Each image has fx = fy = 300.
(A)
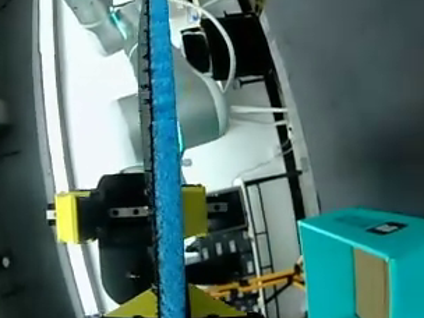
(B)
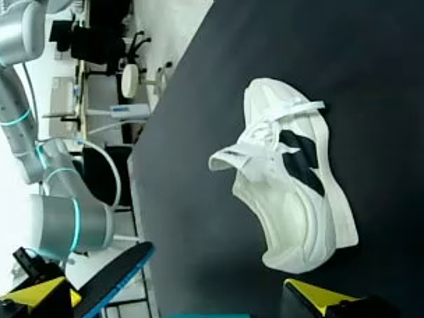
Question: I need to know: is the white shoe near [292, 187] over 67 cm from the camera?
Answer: No.

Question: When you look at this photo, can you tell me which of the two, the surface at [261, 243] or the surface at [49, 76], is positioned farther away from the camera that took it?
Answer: surface at [49, 76]

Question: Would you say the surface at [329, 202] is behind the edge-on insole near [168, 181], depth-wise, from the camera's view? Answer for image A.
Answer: Yes.

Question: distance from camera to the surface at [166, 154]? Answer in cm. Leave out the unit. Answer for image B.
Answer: 88

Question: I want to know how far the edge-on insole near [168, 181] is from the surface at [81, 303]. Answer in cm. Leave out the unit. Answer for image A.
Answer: 340

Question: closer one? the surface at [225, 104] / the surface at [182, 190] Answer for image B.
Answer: surface at [225, 104]

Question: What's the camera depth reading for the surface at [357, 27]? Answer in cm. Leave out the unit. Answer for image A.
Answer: 46

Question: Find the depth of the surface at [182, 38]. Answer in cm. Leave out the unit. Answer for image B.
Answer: 261

